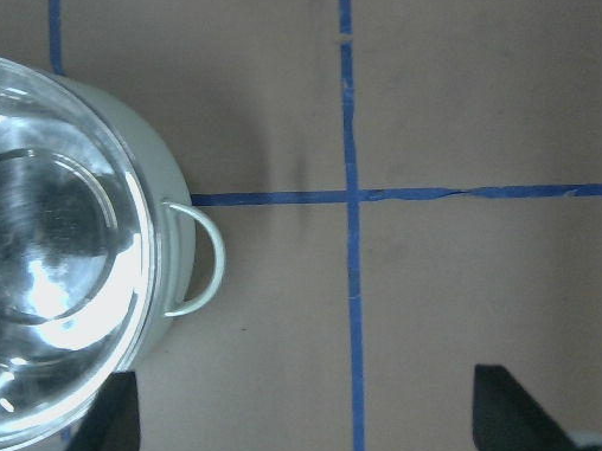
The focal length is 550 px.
### Is the gripper going to be short of the pot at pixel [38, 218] even after moving 10 cm in the direction it points? Reply YES or NO.
YES.

### what correction lines the end effector up with the pot? horizontal and vertical
In centimetres, please. Digits only. Count right and up as positive.
-18.1, 0.2

